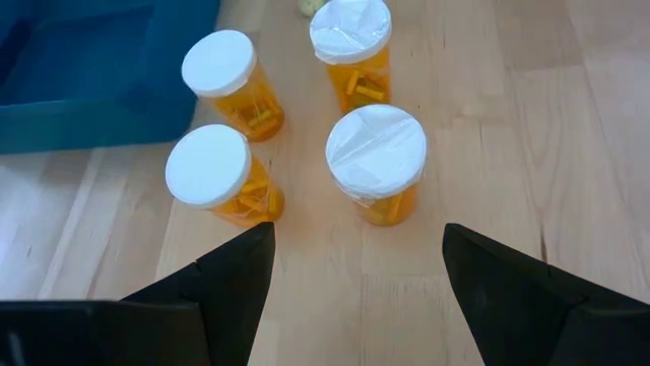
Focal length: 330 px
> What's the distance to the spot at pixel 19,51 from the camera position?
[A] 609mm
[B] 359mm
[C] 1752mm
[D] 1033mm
[B]
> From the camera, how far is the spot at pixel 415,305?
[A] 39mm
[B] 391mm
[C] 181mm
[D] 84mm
[C]
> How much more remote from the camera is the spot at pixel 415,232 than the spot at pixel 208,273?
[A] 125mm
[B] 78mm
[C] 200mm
[A]
